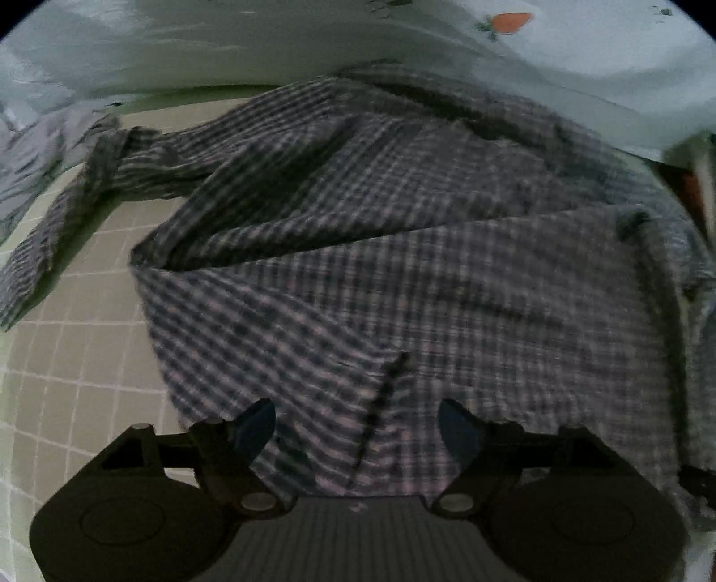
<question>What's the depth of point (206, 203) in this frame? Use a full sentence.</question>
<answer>The camera sees point (206, 203) at a depth of 18.4 centimeters.</answer>
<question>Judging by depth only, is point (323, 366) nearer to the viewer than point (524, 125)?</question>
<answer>yes</answer>
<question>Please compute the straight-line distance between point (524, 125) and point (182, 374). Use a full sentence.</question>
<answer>The segment joining point (524, 125) and point (182, 374) has a length of 37.4 centimeters.</answer>
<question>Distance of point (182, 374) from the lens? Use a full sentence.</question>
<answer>As far as I can tell, point (182, 374) is 16.4 centimeters from the camera.</answer>
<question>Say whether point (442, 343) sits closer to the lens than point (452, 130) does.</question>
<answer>yes</answer>
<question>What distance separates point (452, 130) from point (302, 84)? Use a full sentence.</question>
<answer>The Euclidean distance from point (452, 130) to point (302, 84) measures 17.2 centimeters.</answer>
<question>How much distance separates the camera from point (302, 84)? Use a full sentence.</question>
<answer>The camera sees point (302, 84) at a depth of 29.8 centimeters.</answer>
